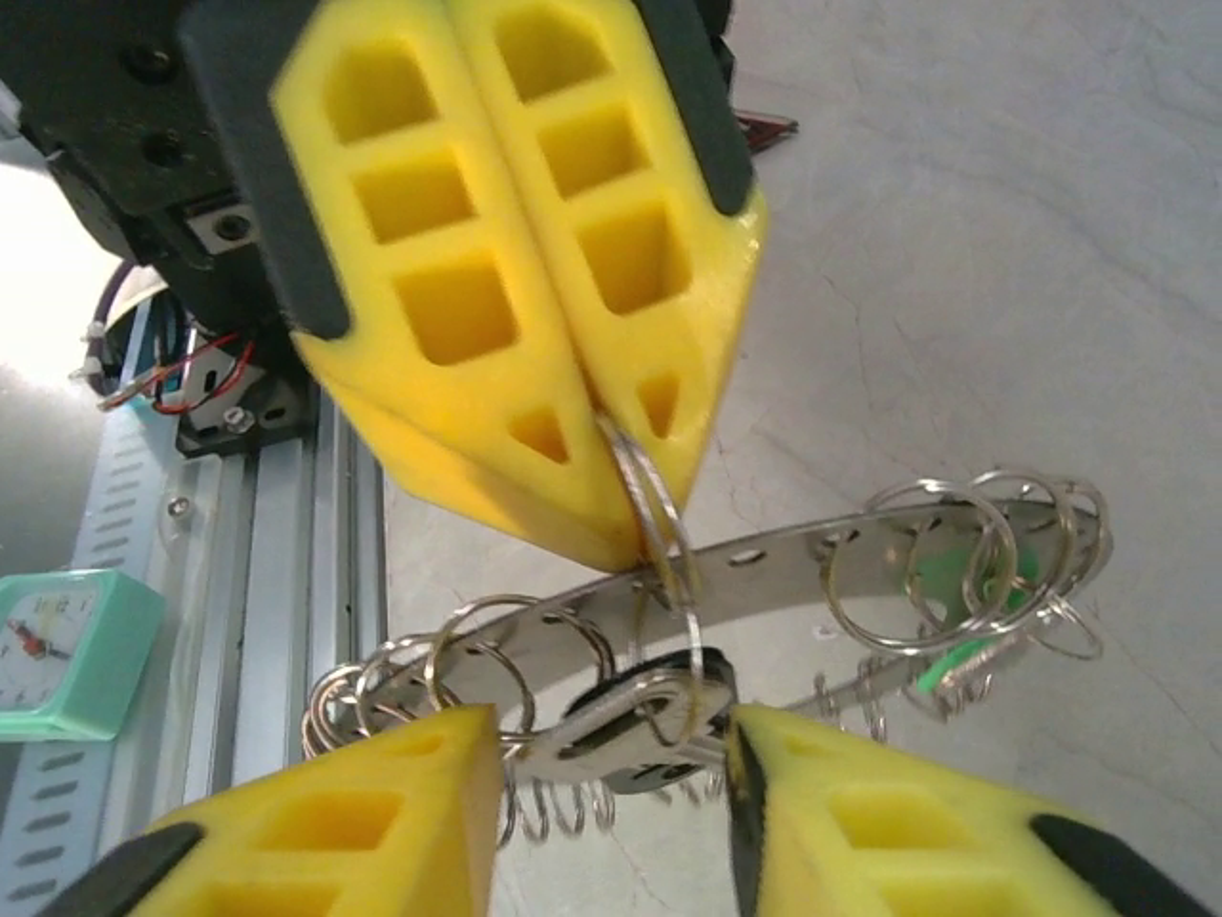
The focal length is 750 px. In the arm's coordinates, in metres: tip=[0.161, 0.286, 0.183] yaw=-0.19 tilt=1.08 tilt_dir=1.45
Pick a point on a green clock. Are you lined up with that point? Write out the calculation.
Green clock: at (79, 631)
Where the gripper would land if lowered vertically: (681, 893)
Error right in the image ≈ -0.222 m
Error up in the image ≈ 0.087 m
Image right, in the arm's axes = (cos(yaw), sin(yaw)) = (cos(-0.19), sin(-0.19)) = (0.982, -0.189)
Image up, in the arm's axes = (-sin(yaw), cos(yaw)) = (0.189, 0.982)
Move = error right * image right + error up * image up = -0.222 * (0.982, -0.189) + 0.087 * (0.189, 0.982) = (-0.202, 0.127) m
New position = tip + move = (0.161, 0.286) + (-0.202, 0.127) = (-0.041, 0.413) m
Length of the move = sqrt((-0.202)^2 + 0.127^2) = 0.239 m
Lined up (within 0.02 m)? 0.239 >= 0.02, so no
